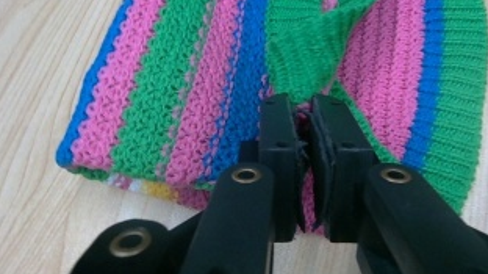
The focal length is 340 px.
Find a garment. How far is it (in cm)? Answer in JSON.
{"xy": [255, 19], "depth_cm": 13.1}
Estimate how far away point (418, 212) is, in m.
0.062
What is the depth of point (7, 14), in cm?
19.6
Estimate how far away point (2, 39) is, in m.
0.188
